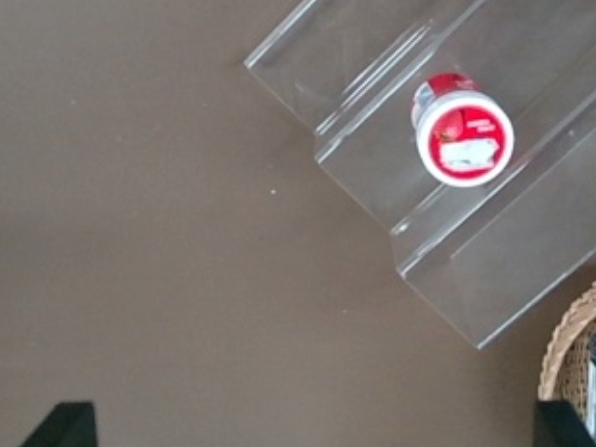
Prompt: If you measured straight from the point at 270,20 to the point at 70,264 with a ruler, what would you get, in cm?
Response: about 26.1 cm

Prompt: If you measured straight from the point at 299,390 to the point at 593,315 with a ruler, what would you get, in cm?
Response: about 25.4 cm

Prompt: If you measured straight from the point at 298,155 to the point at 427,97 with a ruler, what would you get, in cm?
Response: about 19.0 cm

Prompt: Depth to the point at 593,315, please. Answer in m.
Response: about 0.592 m

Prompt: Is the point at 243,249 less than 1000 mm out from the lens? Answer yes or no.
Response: yes

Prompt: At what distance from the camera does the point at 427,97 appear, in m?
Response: about 0.424 m

